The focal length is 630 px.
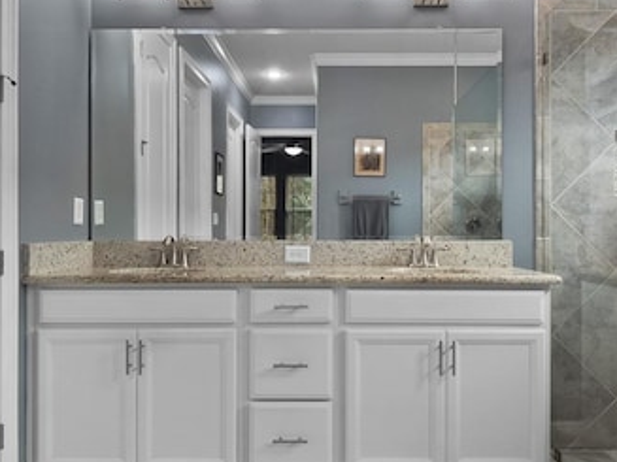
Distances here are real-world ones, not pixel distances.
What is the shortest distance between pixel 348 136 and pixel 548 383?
1.33 meters

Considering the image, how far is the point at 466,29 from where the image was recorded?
9.21 feet

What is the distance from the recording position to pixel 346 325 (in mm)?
2326

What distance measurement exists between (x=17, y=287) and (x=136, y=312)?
41 centimetres

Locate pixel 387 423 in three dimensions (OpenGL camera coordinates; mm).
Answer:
(291, -702, -2303)

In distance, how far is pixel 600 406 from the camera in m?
2.44

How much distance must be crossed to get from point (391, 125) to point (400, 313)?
94 cm

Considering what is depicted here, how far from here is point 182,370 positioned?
2.33 metres

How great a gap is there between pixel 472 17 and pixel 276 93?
94 cm

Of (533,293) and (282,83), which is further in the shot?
(282,83)

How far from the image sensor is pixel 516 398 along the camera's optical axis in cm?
229

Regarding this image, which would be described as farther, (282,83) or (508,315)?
(282,83)

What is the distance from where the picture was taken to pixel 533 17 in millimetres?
2818

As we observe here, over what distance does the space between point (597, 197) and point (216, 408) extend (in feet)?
5.49

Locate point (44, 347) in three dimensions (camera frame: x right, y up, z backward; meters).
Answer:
(-0.95, -0.42, -2.31)

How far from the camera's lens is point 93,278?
228 cm

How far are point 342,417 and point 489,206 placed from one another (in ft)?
3.78

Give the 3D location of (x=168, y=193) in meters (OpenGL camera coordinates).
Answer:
(-0.62, 0.17, -2.86)

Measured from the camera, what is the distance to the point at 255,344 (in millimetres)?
2329

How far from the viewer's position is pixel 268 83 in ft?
9.41

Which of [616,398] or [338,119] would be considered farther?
[338,119]
